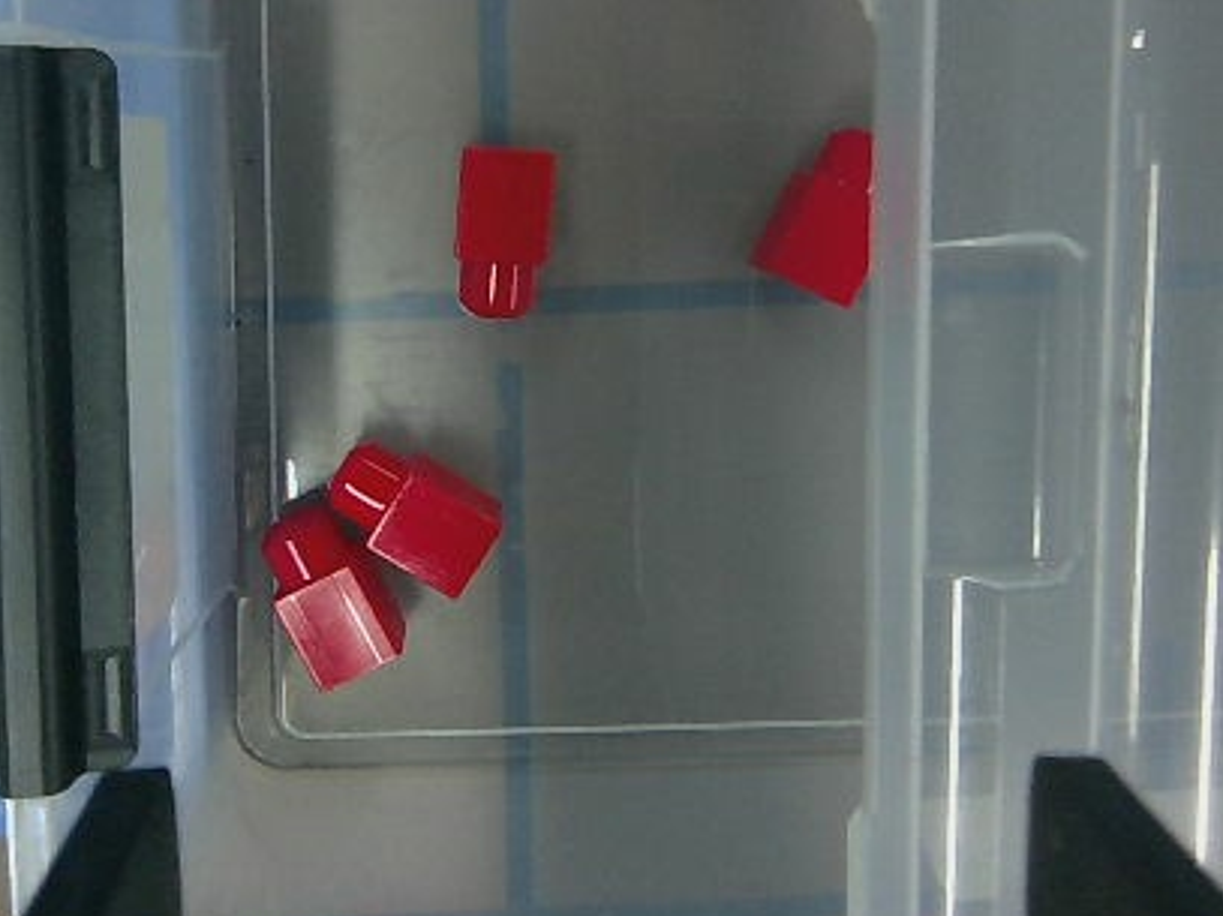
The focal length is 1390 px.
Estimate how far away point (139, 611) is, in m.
0.355
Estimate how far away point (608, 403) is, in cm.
50.2
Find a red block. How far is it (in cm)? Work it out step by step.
Position in the image: (428, 518)
Opposite edges: (341, 466), (485, 557)
Span in pixels = √((485 − 341)² + (557 − 466)²) = 170 px
True span ≈ 5.9 cm
Distance from the camera = focal length × true span ÷ span in pixels = 1390 × 5.9 ÷ 170 = 48.2 cm
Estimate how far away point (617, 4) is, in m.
0.486
